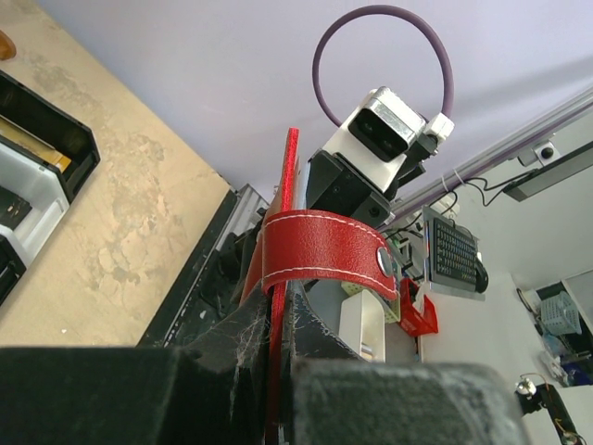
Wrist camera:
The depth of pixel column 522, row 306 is 273.6 cm.
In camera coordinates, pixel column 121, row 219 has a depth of 64.5 cm.
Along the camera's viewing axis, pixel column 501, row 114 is 77.1 cm out.
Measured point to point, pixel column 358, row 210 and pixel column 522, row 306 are 303.8 cm apart.
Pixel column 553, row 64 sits 70.0 cm from the camera.
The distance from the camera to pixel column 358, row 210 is 26.6 cm.
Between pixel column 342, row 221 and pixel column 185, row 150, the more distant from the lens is pixel column 185, row 150.
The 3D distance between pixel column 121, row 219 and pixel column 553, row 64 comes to 87.6 cm.
